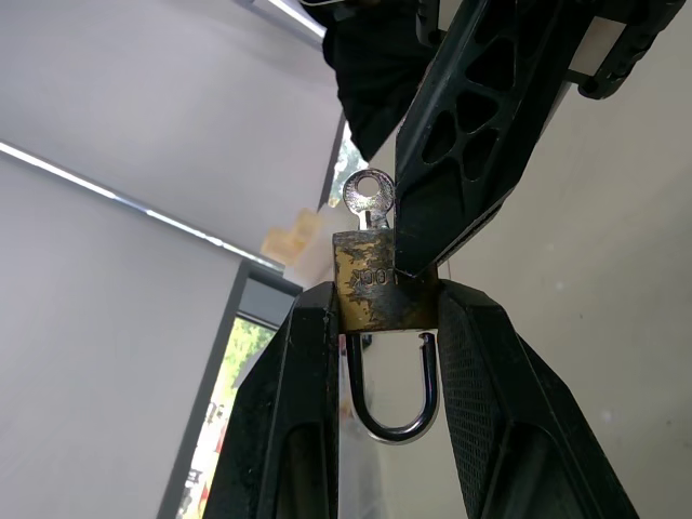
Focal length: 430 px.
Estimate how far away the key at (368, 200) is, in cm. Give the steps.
Real size: about 1.4 cm
Opposite edges: (368, 168), (368, 228)
Apparent size = 228 - 168 = 60 px
Depth = focal length * real size / apparent size = 430 * 1.4 / 60 = 10.0 cm
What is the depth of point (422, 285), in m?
0.095
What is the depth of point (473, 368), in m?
0.070
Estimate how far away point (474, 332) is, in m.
0.072
